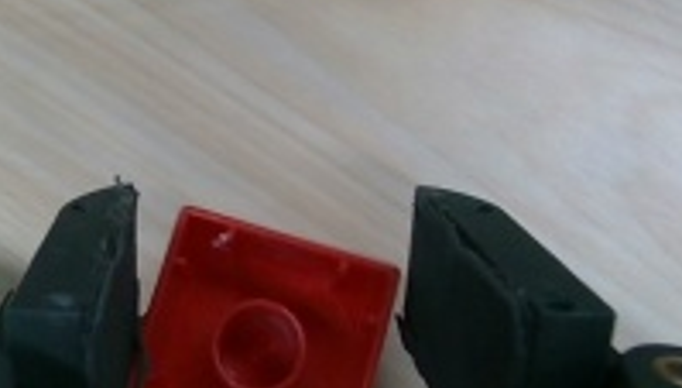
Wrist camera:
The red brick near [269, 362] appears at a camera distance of 3.7 inches.
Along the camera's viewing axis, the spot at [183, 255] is 3.7 inches out.
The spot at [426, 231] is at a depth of 3.8 inches.
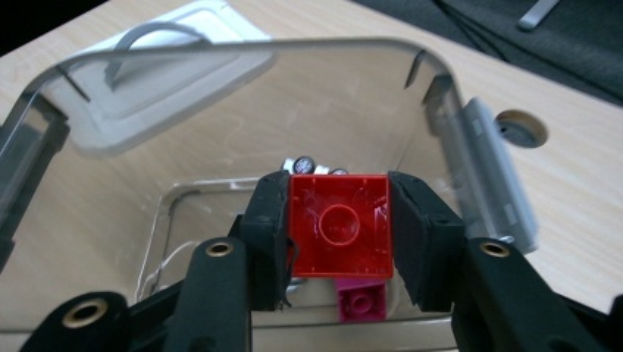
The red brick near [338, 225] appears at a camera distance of 4.2 inches.
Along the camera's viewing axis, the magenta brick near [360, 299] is 8.4 inches out.
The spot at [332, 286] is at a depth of 9.4 inches.
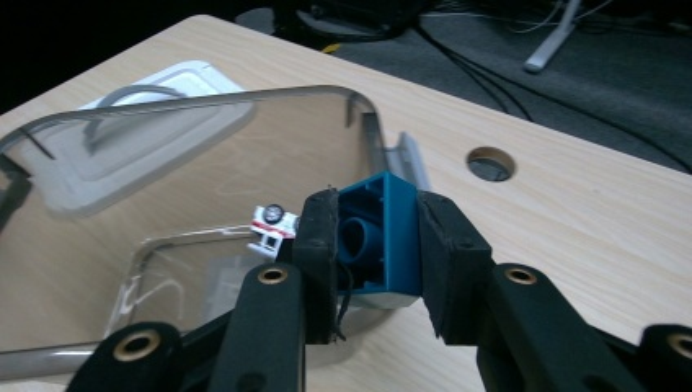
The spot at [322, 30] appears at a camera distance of 71.3 inches.
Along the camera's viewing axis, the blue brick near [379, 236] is 3.8 inches out.
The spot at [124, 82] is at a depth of 19.1 inches.
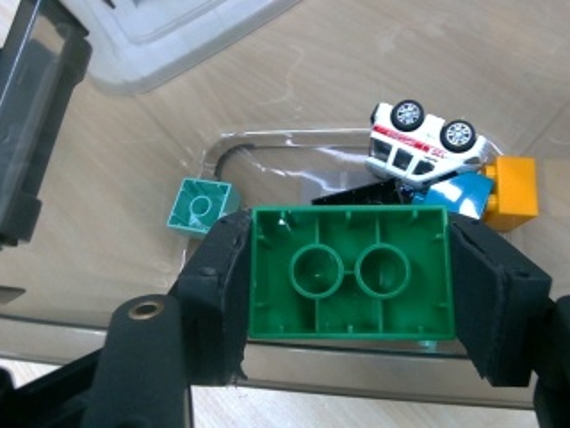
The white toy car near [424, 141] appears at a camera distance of 7.7 inches.
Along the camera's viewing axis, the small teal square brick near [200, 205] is 9.2 inches out.
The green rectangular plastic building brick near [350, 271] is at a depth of 3.5 inches.
